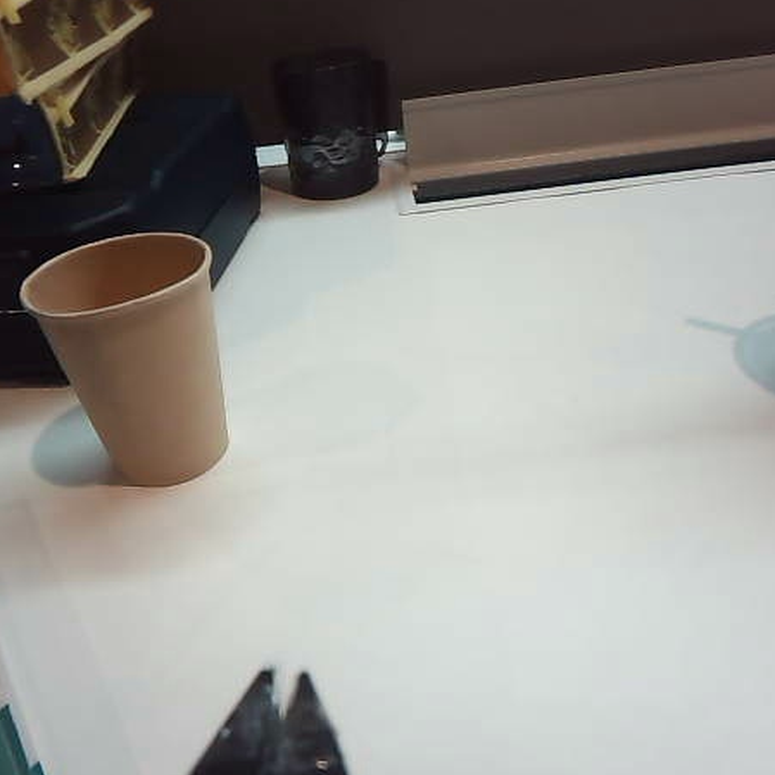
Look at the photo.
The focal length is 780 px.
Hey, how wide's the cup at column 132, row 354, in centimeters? Around 6.1 centimeters.
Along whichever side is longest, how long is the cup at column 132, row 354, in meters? Around 0.108 meters.
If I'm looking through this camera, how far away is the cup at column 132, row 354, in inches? Around 12.0 inches.
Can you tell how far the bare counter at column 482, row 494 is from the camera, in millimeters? Around 320 millimeters.
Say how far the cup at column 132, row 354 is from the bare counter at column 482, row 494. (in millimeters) Around 150 millimeters.
